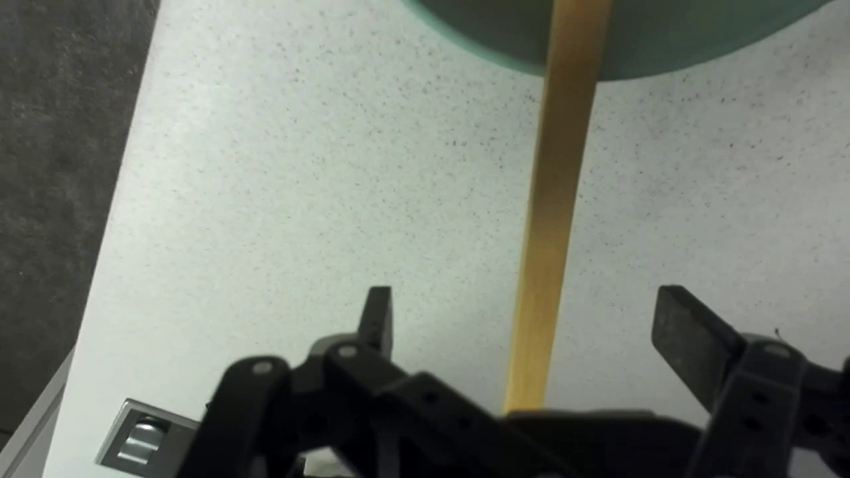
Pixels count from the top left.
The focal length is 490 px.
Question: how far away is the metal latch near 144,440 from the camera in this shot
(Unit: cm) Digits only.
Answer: 66.7

